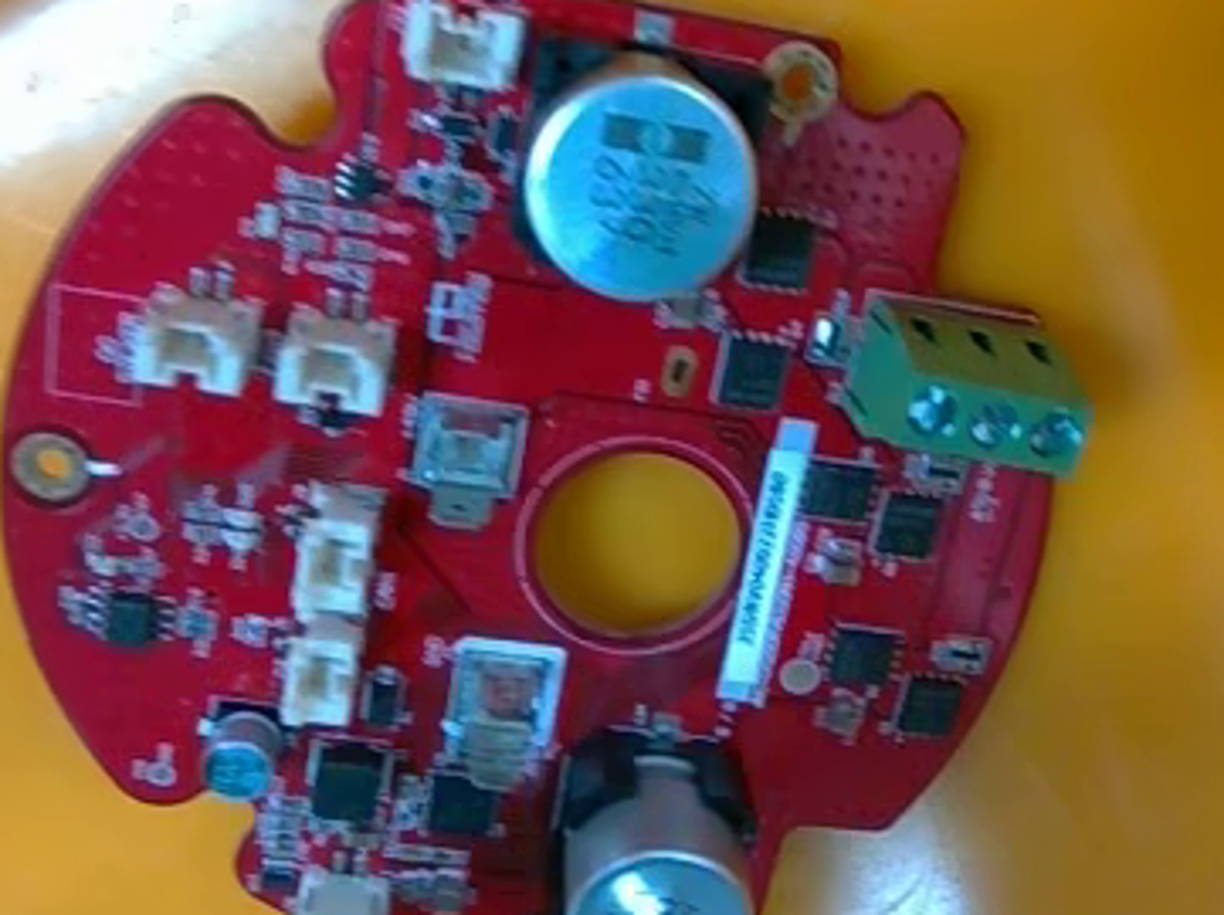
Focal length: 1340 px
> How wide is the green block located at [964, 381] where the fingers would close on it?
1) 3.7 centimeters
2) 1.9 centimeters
2) 1.9 centimeters
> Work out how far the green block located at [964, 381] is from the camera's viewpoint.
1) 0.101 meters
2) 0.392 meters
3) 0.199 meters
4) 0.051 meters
1) 0.101 meters
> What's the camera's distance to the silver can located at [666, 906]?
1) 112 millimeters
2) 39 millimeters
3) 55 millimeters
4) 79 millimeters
1) 112 millimeters
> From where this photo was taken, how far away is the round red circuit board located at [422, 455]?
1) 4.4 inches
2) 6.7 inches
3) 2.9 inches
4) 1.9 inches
1) 4.4 inches
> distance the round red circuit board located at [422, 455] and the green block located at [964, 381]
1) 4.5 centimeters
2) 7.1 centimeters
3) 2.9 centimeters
1) 4.5 centimeters
